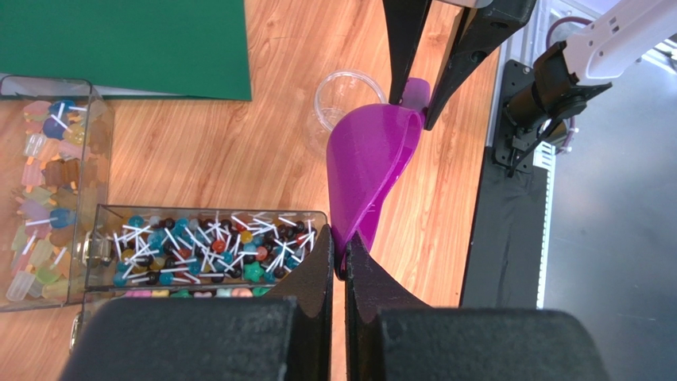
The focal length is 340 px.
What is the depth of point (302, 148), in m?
0.462
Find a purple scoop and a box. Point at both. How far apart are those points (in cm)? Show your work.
Purple scoop: pixel (374, 136), depth: about 15.8 cm
Box: pixel (55, 111), depth: about 37.3 cm
Gap across the image: about 33.8 cm
Depth gap = 37.3 - 15.8 = 21.5 cm
Distance = sqrt(gap across the image^2 + depth gap^2) = sqrt(33.8^2 + 21.5^2) = 40.1 cm
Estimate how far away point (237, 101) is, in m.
0.454
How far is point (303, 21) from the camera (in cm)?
50.9
